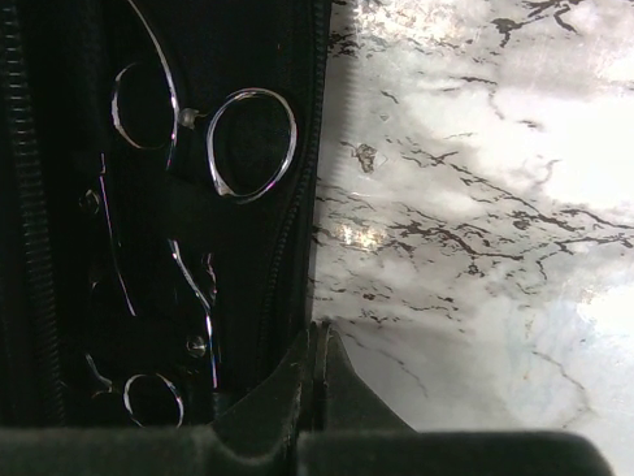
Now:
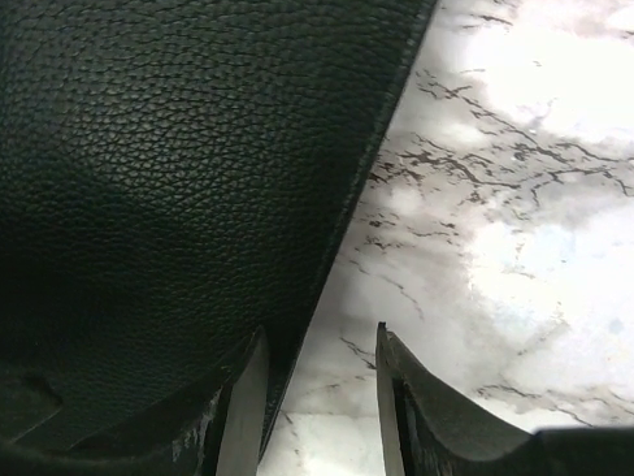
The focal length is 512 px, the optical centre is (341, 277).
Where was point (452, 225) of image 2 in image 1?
[451, 299]
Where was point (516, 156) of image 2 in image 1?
[515, 225]
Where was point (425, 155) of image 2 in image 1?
[415, 225]
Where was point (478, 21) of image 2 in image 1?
[459, 83]
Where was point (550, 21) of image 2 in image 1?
[540, 77]
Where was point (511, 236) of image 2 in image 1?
[518, 311]
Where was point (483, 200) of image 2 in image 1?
[483, 273]
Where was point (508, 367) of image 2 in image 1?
hidden
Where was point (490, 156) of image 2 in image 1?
[486, 226]
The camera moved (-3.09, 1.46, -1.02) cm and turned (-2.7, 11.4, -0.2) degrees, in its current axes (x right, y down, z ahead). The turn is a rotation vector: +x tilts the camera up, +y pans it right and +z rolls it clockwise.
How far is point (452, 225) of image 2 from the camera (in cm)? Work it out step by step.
Match in image 1: (451, 299)
Lens distortion: small
With the camera's turn undone = (451, 299) rotated by (2.7, -11.4, 0.2) degrees = (347, 275)
Shift in x = 347 - 452 = -105 px
Pixels from centre = 347 - 341 = 6 px
Depth = (focal length * move right - pixels from centre * move ahead) / shift = (512 * (-3.09) - 6 * (-1.02)) / (-105) = (-1582.08 - (-6.12)) / (-105) = -1575.96 / (-105) = 15.0 cm
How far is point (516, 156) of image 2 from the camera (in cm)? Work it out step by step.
Match in image 1: (515, 225)
Lens distortion: small
With the camera's turn undone = (515, 225) rotated by (2.7, -11.4, 0.2) degrees = (408, 204)
Shift in x = 408 - 516 = -108 px
Pixels from centre = 408 - 341 = 67 px
Depth = (focal length * move right - pixels from centre * move ahead) / shift = (512 * (-3.09) - 67 * (-1.02)) / (-108) = (-1582.08 - (-68.34)) / (-108) = -1513.74 / (-108) = 14.0 cm
